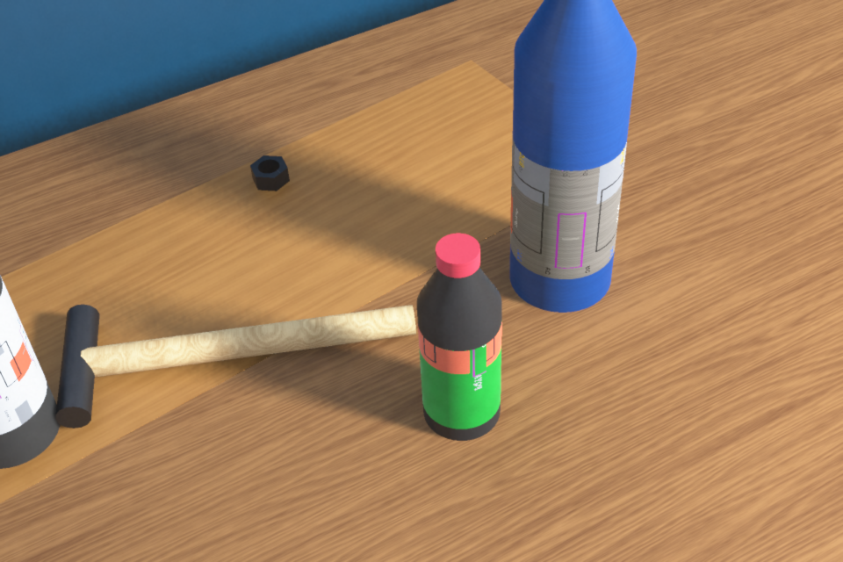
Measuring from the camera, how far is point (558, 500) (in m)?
0.817

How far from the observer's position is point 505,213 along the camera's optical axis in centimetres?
103.5

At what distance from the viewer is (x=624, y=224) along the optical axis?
40.14 inches

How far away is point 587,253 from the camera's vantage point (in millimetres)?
901

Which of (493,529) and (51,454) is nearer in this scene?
(493,529)

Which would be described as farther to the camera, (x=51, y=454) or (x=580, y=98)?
(x=51, y=454)

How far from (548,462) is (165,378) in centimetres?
31.7

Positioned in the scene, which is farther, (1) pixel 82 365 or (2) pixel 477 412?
(1) pixel 82 365

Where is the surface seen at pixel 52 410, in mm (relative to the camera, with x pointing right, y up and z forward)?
(-285, -100, 867)

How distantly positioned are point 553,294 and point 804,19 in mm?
532

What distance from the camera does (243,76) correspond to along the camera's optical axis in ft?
3.959

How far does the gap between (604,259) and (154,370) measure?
38.0 cm

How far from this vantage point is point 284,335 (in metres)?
0.909

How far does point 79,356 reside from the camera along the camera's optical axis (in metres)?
0.898

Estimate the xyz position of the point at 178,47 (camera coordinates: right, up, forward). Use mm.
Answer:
(-319, 307, 1474)

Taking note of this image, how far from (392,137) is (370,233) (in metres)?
0.141

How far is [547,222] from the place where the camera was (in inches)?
34.57
